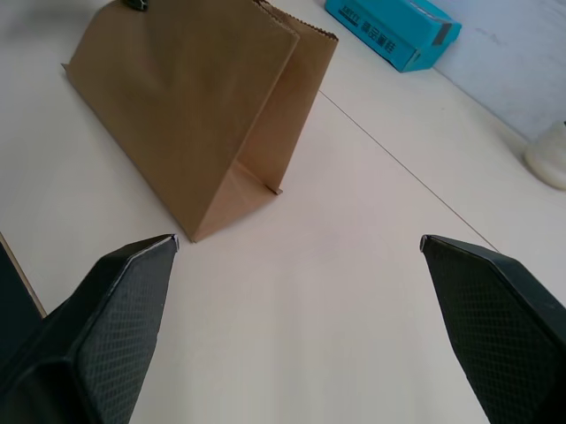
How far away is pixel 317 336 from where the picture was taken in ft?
0.726

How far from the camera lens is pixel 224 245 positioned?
9.70 inches

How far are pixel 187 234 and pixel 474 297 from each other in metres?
0.190

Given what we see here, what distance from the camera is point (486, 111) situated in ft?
2.300

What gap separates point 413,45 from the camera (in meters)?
0.608

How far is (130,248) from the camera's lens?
80mm

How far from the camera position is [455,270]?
85 millimetres

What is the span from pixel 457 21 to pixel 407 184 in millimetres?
504

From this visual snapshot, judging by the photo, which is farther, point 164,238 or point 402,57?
point 402,57

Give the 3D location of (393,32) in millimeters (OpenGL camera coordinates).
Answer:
(209, 317, -623)

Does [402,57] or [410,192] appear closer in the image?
[410,192]

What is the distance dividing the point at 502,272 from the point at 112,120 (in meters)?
0.271

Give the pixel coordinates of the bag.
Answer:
(195, 98)

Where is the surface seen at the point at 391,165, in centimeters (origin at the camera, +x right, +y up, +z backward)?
(13.6, 5.2, -41.7)

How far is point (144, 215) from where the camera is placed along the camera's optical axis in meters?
0.232

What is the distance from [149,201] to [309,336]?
0.456 feet

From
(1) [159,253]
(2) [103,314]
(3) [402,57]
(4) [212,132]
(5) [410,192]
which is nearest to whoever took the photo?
(2) [103,314]

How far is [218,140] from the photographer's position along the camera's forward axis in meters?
0.207
